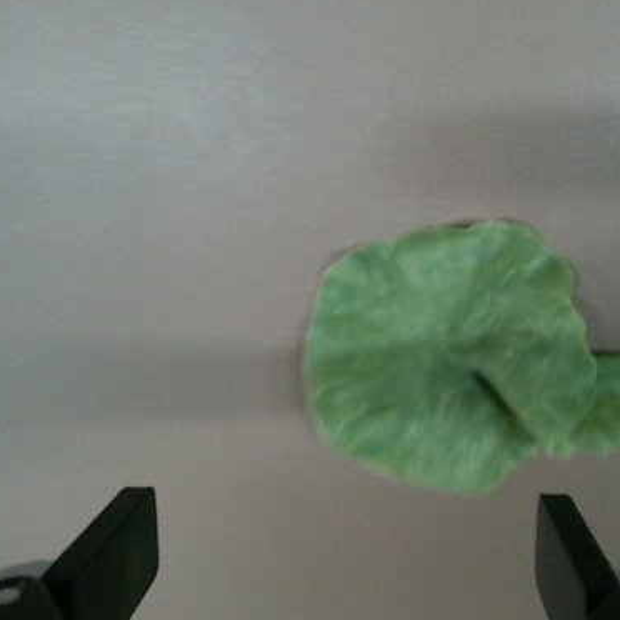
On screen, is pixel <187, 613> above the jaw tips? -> No
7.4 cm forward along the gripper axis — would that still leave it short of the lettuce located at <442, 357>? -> Yes
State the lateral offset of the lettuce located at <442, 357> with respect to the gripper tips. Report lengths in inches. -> right: 1.2
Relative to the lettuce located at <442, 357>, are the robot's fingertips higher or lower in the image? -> Lower
